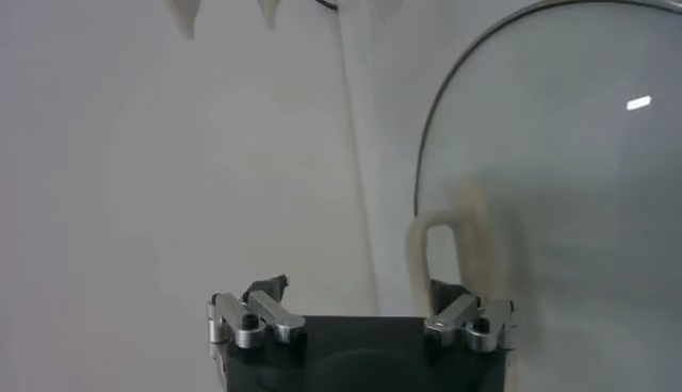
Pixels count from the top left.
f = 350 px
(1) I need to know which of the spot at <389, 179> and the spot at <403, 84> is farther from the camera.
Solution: It would be the spot at <389, 179>.
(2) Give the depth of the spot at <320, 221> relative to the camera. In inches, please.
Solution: It's 20.9 inches away.
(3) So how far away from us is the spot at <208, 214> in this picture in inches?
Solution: Looks like 20.2 inches.
